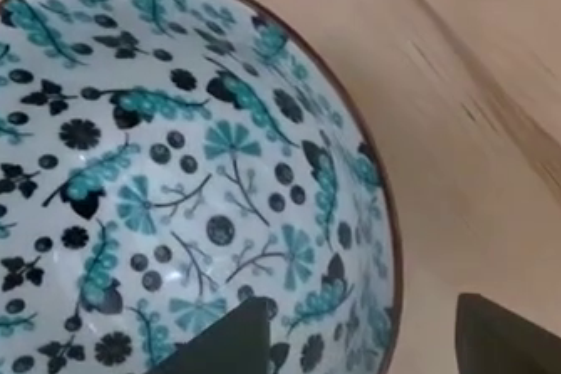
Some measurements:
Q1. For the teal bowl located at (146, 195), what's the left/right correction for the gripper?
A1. Just about 6.0 centimeters to the left.

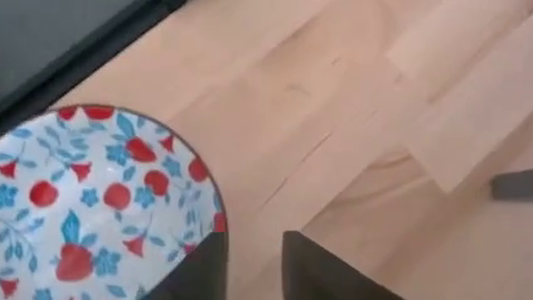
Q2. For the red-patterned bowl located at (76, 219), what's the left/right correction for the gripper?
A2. Just about 8.4 centimeters to the left.

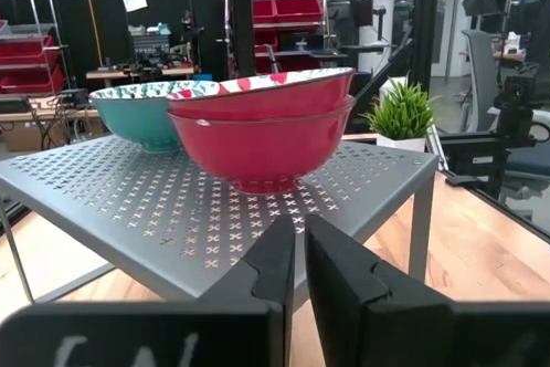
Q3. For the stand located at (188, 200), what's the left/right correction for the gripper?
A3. Just about 6.0 centimeters to the left.

